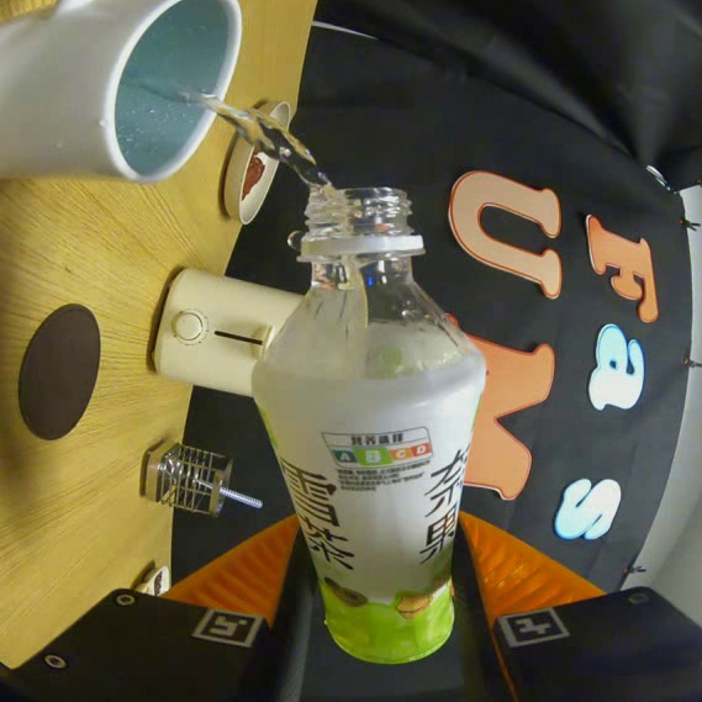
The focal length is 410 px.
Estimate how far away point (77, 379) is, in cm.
18.9
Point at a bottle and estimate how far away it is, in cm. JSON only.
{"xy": [367, 384], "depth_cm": 8.0}
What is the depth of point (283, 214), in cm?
65.5
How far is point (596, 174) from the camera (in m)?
0.948
